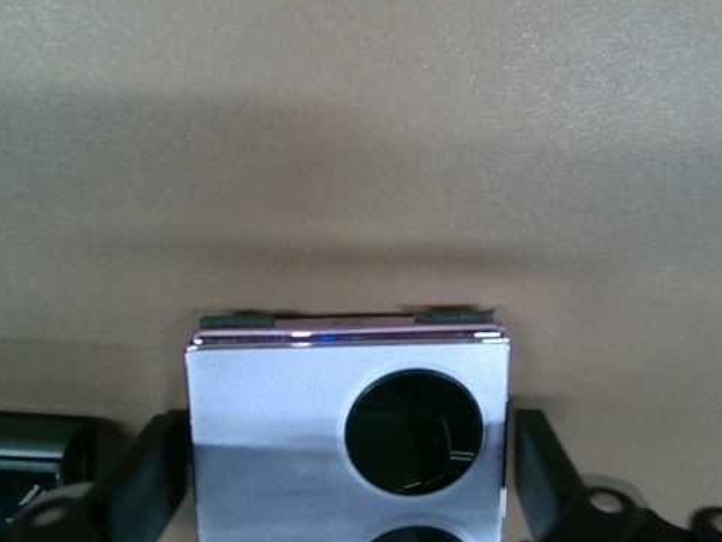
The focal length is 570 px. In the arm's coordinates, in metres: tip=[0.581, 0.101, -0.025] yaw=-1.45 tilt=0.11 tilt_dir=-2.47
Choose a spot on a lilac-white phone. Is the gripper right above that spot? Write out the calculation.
Lilac-white phone: at (266, 436)
Spot straight below the gripper: (352, 423)
Offset right in the picture: about -0.019 m
Offset up in the picture: about 0.014 m (as if seen from straight overhead; perspective puts the point's pixel below the landing spot)
Picture right, in the arm's axes = (cos(yaw), sin(yaw)) = (cos(-1.45), sin(-1.45)) = (0.121, -0.993)
Picture up, in the arm's axes = (-sin(yaw), cos(yaw)) = (0.993, 0.121)
Move = offset right * picture right + offset up * picture up = -0.019 * (0.121, -0.993) + 0.014 * (0.993, 0.121) = (0.012, 0.021) m
Goal = tip + move = (0.581, 0.101) + (0.012, 0.021) = (0.593, 0.122) m
Length of the move = sqrt(0.012^2 + 0.021^2) = 0.024 m
Lined up (within 0.02 m)? 0.024 >= 0.02, so no
